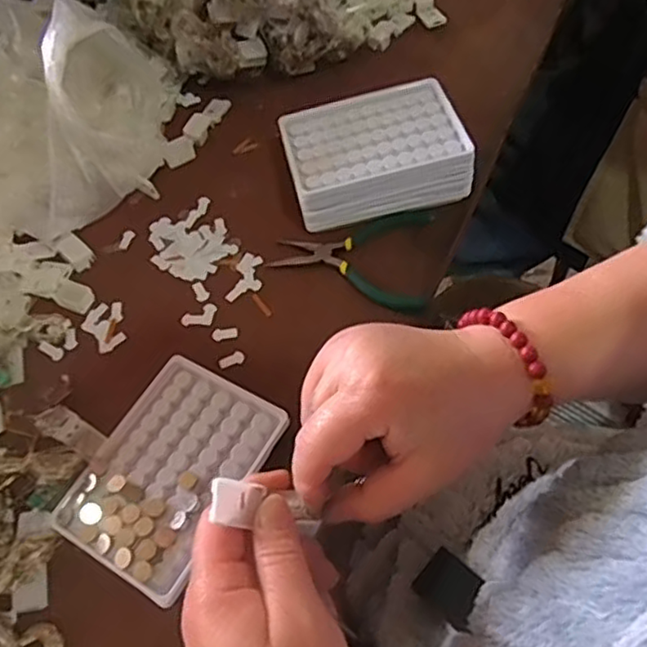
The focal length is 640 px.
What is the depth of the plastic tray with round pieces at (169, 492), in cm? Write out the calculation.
Edge pixels: (229, 381), (104, 566)
Real span across the view ~ 13.9 cm
Span in pixels = sqrt((229 - 104)**2 + (566 - 381)**2) = 223 px
Distance = focal length * real span / span in pixels = 640 * 13.9 / 223 = 39.9 cm
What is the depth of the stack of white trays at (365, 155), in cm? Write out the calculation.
Edge pixels: (291, 177), (468, 134)
Real span across the view ~ 14.2 cm
Span in pixels = sqrt((468 - 291)**2 + (177 - 134)**2) = 182 px
Distance = focal length * real span / span in pixels = 640 * 14.2 / 182 = 49.9 cm
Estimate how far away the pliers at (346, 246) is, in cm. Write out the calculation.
Edge pixels: (267, 266), (433, 215)
Real span across the view ~ 12.8 cm
Span in pixels = sqrt((433 - 267)**2 + (266 - 215)**2) = 174 px
Distance = focal length * real span / span in pixels = 640 * 12.8 / 174 = 47.1 cm
